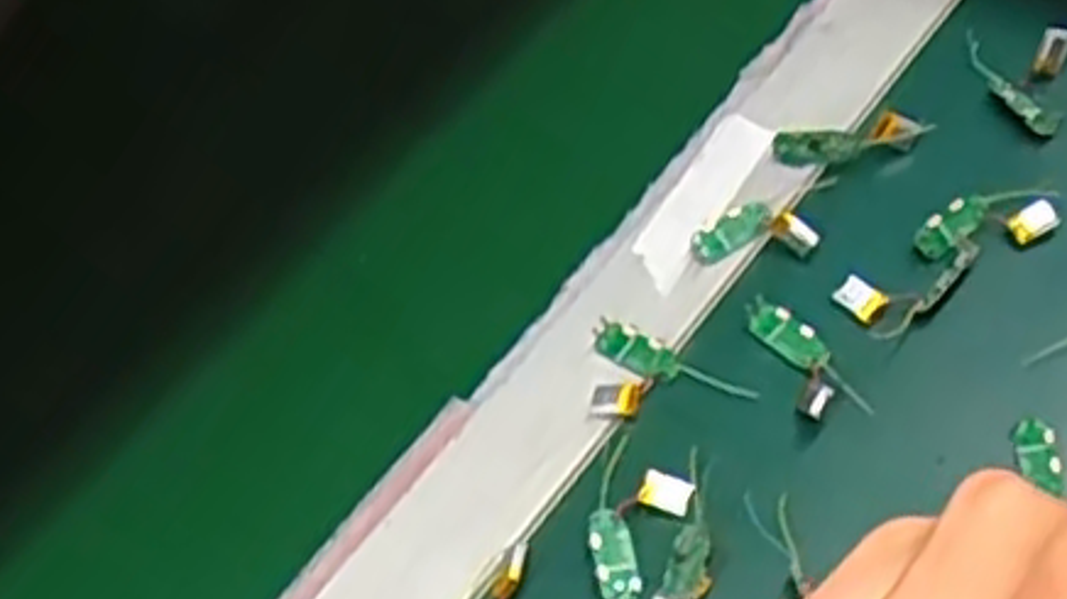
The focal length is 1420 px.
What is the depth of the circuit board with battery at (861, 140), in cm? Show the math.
Edges: (773, 158), (929, 128)
Real span: about 5.3 cm
Apparent span = sqrt((929 - 773)^2 + (158 - 128)^2) = 159 px
Depth = focal length * real span / apparent span = 1420 * 5.3 / 159 = 47.3 cm
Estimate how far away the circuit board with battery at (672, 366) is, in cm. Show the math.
Edges: (602, 321), (751, 400)
Real span: about 5.2 cm
Apparent span = sqrt((751 - 602)^2 + (400 - 321)^2) = 169 px
Depth = focal length * real span / apparent span = 1420 * 5.2 / 169 = 43.7 cm
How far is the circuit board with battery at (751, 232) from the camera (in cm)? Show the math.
Edges: (691, 244), (819, 234)
Real span: about 4.2 cm
Apparent span = sqrt((819 - 691)^2 + (244 - 234)^2) = 128 px
Depth = focal length * real span / apparent span = 1420 * 4.2 / 128 = 46.6 cm
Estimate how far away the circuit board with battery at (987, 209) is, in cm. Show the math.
Edges: (919, 258), (1035, 188)
Real span: about 4.4 cm
Apparent span = sqrt((1035 - 919)^2 + (258 - 188)^2) = 135 px
Depth = focal length * real span / apparent span = 1420 * 4.4 / 135 = 46.3 cm
